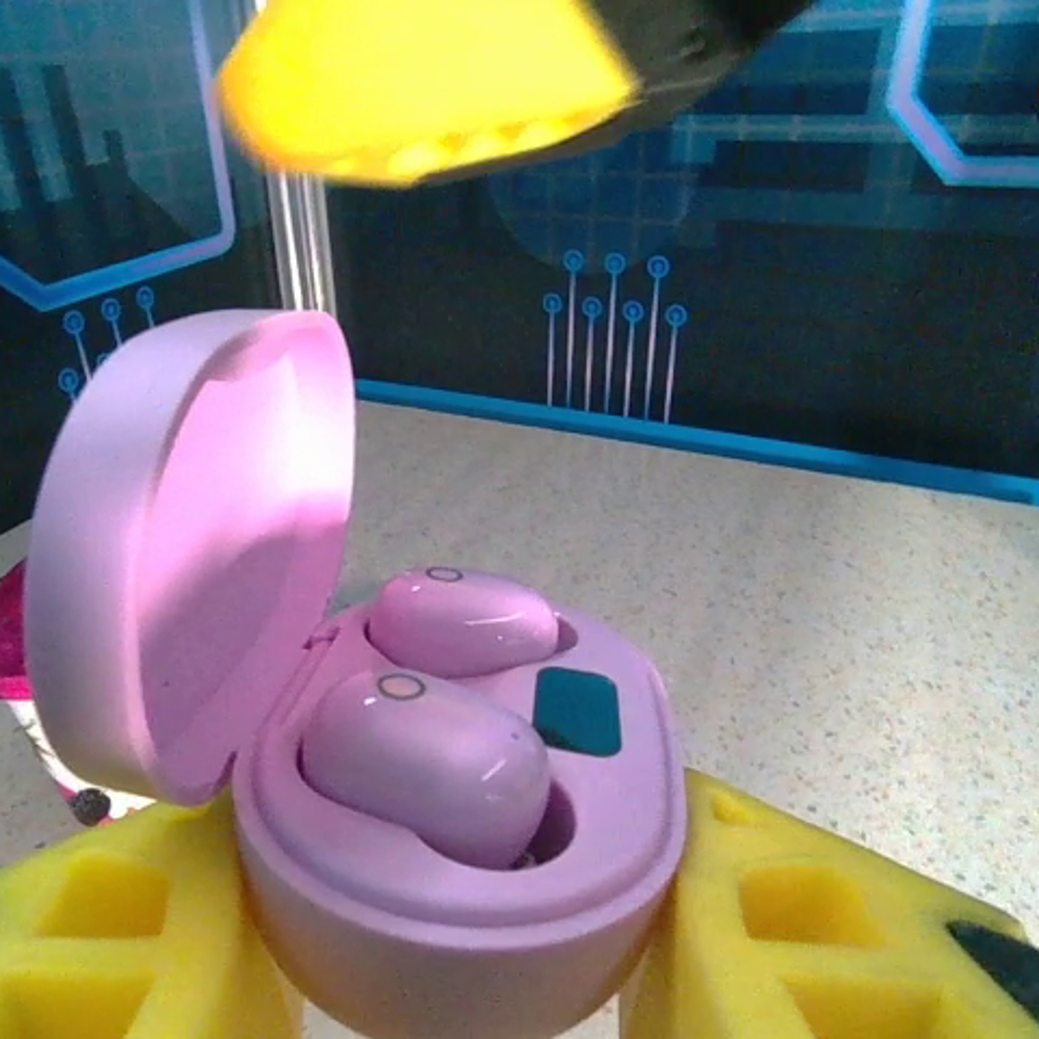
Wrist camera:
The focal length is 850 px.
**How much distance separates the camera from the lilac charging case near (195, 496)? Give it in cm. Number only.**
8

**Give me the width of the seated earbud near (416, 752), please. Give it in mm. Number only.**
12

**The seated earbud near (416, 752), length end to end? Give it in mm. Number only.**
20

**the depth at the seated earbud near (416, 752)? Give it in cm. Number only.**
6

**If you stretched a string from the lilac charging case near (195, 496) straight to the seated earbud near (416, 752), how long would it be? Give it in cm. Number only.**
3

